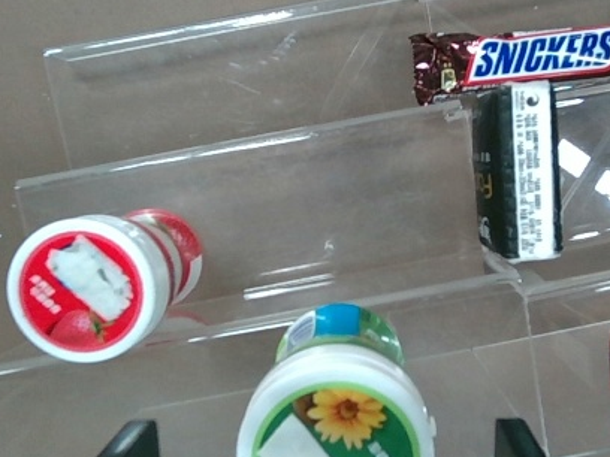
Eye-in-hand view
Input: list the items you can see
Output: Snickers bar, dark package with white label, two white-lidded containers, clear plastic shelves
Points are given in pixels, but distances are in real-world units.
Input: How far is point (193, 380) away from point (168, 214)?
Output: 85 millimeters
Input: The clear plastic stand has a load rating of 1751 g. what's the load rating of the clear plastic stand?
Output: 1751 g
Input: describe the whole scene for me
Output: Clear stepped plastic shelves hold a few packaged products. A white-lidded container with a strawberry on its red label lies at left, and another with a yellow flower on its green label is at the bottom centre. A Snickers bar and a dark package with a white printed label are at the upper right.
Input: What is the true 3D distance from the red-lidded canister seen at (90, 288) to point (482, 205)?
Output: 172 millimeters
